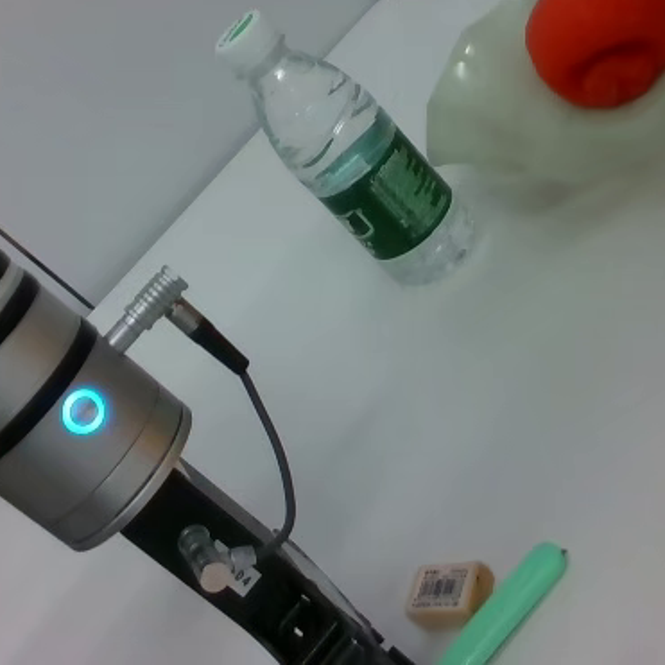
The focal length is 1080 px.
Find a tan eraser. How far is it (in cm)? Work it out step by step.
Position in the image: (449, 590)
Edges: (409, 595), (488, 595)
Size in pixels = 488 - 409 = 79 px
True size ≈ 3.3 cm
Distance from the camera = focal length · true size / size in pixels = 1080 · 3.3 / 79 = 45.1 cm
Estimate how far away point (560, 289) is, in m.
0.539
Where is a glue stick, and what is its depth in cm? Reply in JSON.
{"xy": [506, 606], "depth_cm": 41.0}
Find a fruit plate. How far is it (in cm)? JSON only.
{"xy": [633, 137], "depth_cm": 53.8}
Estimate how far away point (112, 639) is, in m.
0.585
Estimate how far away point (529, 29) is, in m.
0.626
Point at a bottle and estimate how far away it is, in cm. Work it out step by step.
Position in the image: (357, 153)
Edges: (229, 28), (456, 265)
Size in pixels = √((456 - 229)² + (265 - 28)²) = 328 px
True size ≈ 18.2 cm
Distance from the camera = focal length · true size / size in pixels = 1080 · 18.2 / 328 = 59.9 cm
